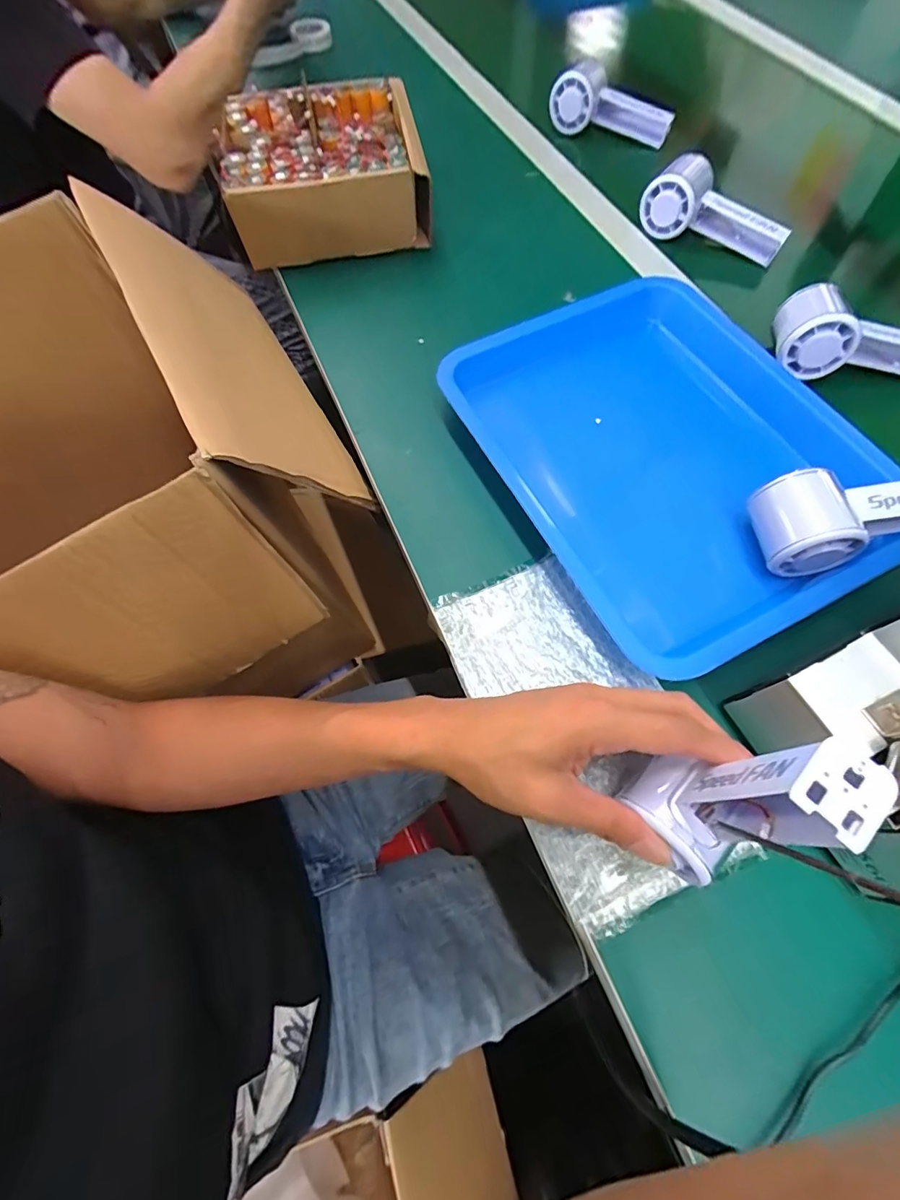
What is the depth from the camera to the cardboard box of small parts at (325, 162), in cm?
52.8
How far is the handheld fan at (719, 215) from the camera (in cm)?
51.6
